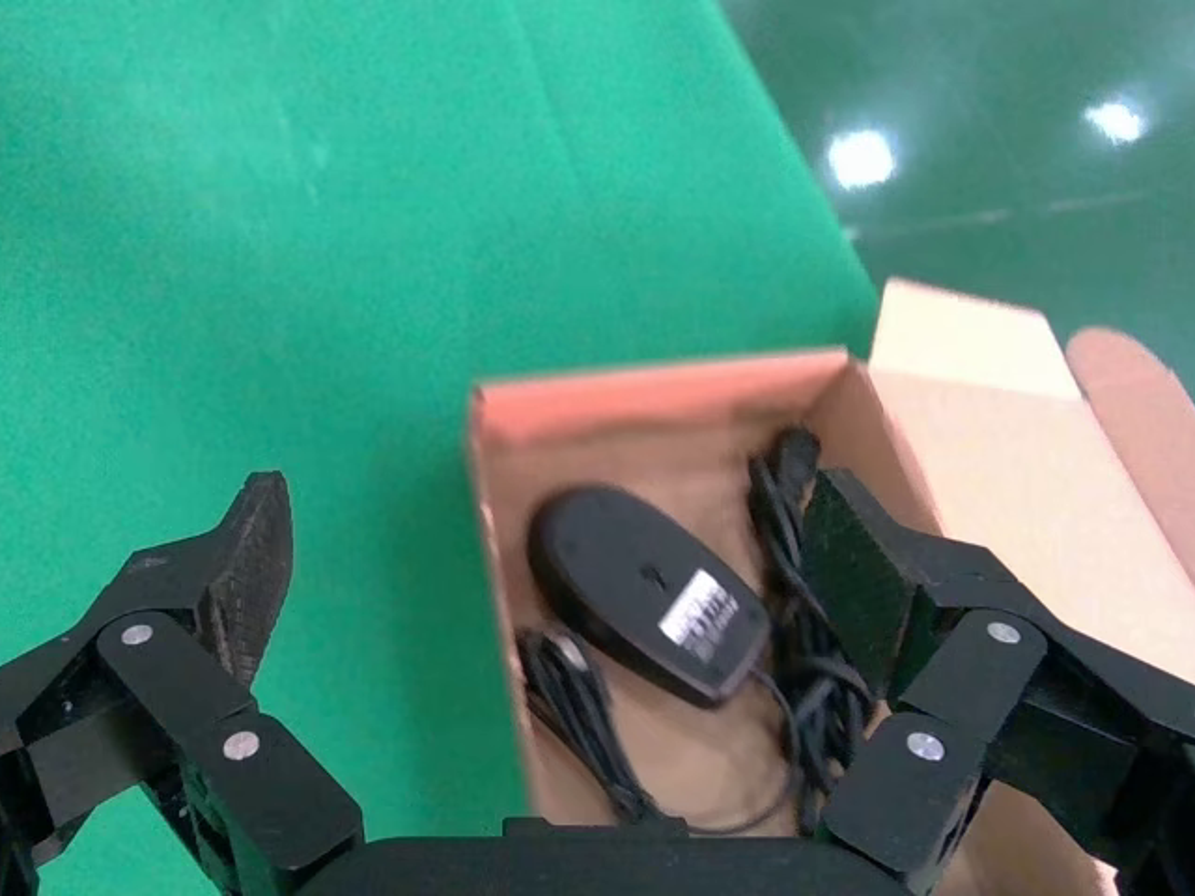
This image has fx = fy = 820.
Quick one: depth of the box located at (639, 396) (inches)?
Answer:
14.3
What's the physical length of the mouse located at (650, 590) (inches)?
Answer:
4.3
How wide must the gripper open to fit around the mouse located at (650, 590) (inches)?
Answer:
2.5
